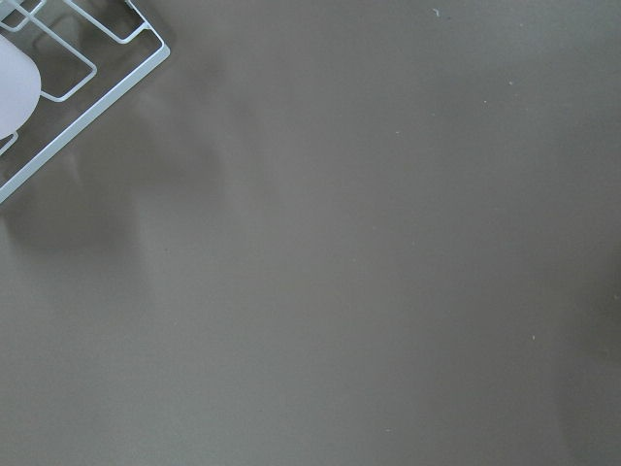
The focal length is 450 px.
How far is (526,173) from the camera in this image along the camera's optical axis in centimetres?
35.9

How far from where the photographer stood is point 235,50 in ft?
1.245

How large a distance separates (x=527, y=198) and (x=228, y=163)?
0.242 meters

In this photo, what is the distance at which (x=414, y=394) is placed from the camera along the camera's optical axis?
1.163 feet

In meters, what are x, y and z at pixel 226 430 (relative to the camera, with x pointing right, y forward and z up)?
(-0.068, 0.361, -0.156)

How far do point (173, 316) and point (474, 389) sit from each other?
247 millimetres

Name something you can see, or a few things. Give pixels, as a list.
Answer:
- wire rack [88, 120]

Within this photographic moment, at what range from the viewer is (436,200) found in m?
0.362

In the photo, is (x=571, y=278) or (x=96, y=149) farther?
(x=96, y=149)

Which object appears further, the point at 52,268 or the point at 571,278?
the point at 52,268

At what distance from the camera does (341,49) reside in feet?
1.228

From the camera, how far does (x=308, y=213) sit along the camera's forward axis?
14.48 inches

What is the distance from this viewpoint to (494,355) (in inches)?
13.88

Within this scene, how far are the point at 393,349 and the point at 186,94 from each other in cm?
27.0

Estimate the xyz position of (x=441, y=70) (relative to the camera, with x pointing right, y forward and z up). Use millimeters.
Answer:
(106, 368, 135)

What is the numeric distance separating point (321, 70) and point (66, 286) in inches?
10.96

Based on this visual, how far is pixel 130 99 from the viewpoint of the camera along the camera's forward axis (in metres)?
0.383
